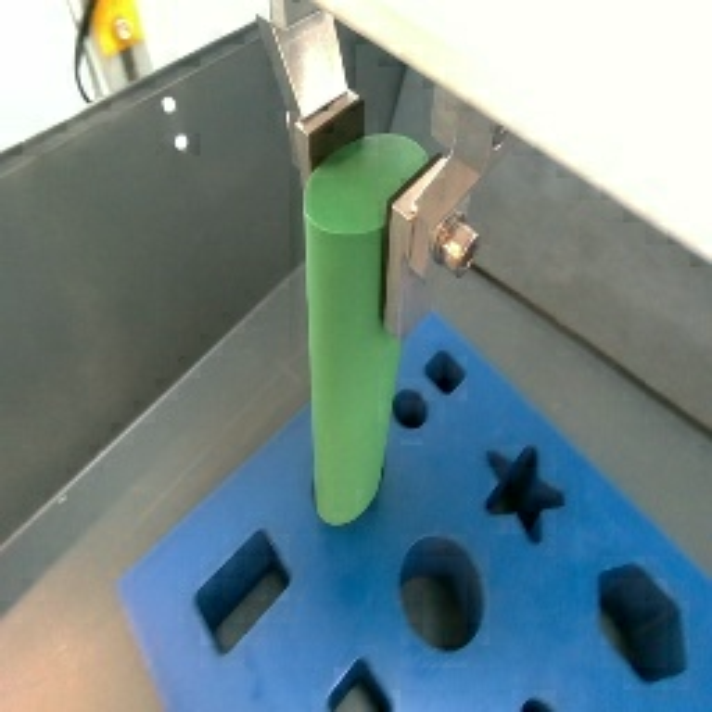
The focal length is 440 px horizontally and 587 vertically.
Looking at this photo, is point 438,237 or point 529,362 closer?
point 438,237

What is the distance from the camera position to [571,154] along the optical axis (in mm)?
70

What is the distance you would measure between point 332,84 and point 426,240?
0.048m

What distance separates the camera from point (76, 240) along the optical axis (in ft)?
0.856

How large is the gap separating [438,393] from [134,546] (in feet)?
0.676

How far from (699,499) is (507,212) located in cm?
21.6

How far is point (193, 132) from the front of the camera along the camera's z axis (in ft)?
0.975

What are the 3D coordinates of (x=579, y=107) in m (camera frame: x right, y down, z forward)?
(0.036, -0.029, 0.066)

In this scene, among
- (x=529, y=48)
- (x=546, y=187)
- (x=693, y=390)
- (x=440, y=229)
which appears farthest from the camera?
(x=546, y=187)

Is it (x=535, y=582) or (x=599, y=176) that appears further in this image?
(x=535, y=582)

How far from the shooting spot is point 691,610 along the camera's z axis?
0.213 metres

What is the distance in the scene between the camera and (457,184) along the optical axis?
0.109 metres

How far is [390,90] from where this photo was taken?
421 millimetres

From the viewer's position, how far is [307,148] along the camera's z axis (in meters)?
0.126

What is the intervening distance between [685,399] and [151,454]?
0.394 metres

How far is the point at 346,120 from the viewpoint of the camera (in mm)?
129

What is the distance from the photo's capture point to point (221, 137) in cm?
31.3

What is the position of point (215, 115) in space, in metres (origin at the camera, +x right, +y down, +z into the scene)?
(-0.094, -0.128, 0.306)

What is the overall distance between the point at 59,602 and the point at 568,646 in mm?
283

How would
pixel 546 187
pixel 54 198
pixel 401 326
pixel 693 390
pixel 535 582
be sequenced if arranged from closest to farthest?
pixel 401 326
pixel 535 582
pixel 54 198
pixel 693 390
pixel 546 187

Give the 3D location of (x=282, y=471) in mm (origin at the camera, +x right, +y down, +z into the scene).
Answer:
(-37, 50, 248)

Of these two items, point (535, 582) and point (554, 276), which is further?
point (554, 276)

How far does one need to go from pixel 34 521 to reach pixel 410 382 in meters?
0.254
